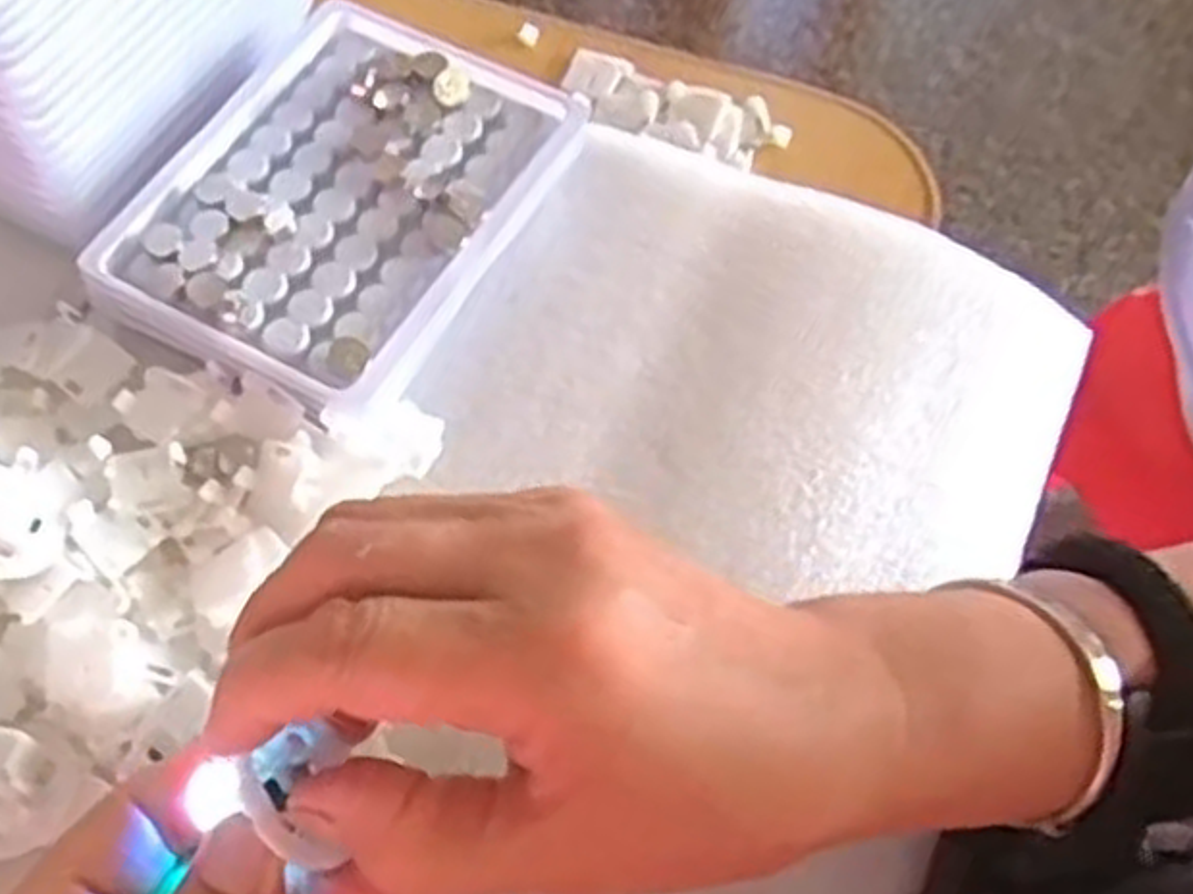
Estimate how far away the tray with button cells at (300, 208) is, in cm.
38.1
